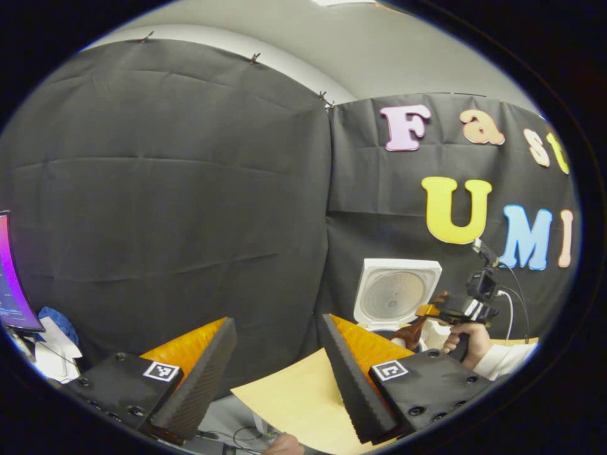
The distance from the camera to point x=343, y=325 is 0.125 m.
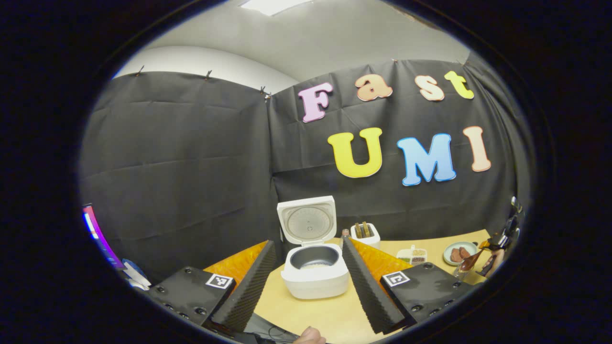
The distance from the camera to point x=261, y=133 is 1.299 m.
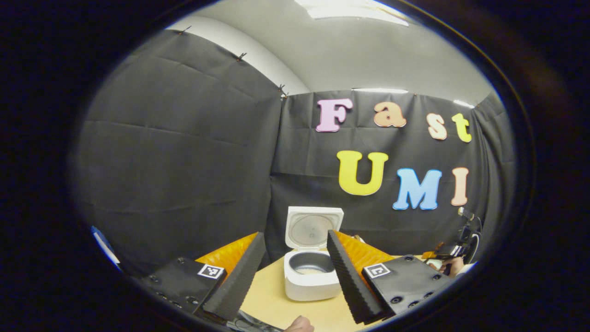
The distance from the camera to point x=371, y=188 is 0.894 m.
